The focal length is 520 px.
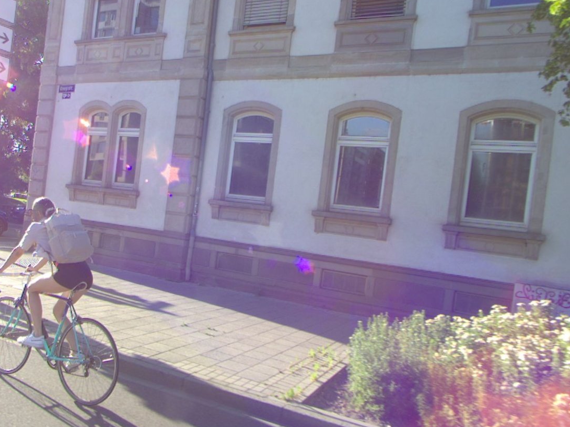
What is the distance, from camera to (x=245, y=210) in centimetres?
1105

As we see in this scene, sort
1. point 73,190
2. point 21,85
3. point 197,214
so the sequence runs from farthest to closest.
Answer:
point 21,85 > point 73,190 > point 197,214

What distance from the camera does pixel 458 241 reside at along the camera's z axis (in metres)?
9.50

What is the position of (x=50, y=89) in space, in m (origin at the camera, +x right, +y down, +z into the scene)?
(-6.27, -3.23, 13.22)

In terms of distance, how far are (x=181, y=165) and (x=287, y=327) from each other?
202 inches

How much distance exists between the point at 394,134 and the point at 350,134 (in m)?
0.91

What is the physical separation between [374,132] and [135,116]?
577 cm

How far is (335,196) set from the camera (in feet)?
34.7

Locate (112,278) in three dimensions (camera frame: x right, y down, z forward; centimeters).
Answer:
(-140, 51, 404)

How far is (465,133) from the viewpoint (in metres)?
9.57

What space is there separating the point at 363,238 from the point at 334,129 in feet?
7.06

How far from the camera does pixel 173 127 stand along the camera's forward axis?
11.7 m

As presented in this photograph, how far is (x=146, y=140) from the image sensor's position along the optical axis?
11970 mm

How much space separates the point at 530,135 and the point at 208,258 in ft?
21.3

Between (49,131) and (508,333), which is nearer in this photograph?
(508,333)

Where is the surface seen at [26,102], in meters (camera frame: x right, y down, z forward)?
(-14.29, -5.96, 27.05)

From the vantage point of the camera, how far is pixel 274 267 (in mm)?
10689

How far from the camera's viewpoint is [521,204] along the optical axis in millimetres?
9363

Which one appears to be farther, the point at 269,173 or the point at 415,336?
the point at 269,173

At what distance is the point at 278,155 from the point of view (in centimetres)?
1085

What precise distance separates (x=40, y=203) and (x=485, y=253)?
10.7 metres

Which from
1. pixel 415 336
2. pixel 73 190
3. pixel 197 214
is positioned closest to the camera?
pixel 415 336

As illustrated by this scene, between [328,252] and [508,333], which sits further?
[328,252]
